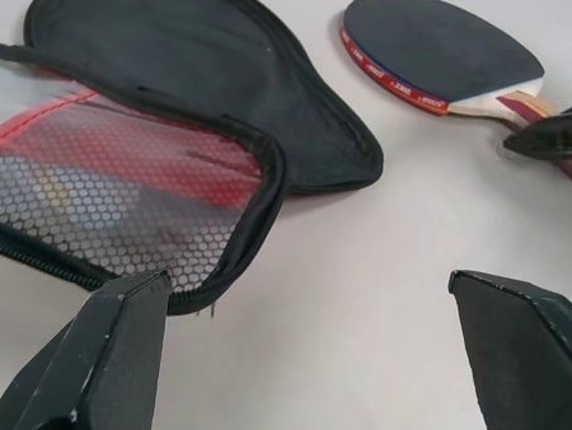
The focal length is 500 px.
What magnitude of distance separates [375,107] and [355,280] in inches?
6.01

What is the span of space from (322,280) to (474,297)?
0.460 ft

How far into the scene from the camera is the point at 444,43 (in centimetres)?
39.8

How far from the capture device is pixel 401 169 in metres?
0.306

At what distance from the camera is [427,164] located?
1.027 ft

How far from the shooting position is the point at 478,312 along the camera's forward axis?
0.308 feet

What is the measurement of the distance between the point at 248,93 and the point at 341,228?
4.57 inches

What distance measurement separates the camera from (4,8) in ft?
1.136

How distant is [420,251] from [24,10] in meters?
0.311

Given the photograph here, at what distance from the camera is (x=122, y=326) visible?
0.071 meters

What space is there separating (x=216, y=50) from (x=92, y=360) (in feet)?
1.034

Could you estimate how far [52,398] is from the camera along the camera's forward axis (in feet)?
0.192

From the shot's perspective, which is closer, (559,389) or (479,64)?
(559,389)

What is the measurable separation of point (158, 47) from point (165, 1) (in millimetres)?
50

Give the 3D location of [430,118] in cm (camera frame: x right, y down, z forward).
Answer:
(9.8, -6.5, 34.9)

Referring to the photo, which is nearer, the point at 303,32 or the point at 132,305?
the point at 132,305

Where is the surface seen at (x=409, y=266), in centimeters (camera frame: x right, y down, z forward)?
(6.2, 2.6, 25.2)

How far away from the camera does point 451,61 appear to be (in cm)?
38.0

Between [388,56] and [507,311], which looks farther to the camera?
[388,56]

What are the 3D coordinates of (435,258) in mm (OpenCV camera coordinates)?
(77, 23, 259)

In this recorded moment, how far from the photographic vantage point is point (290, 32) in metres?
0.366
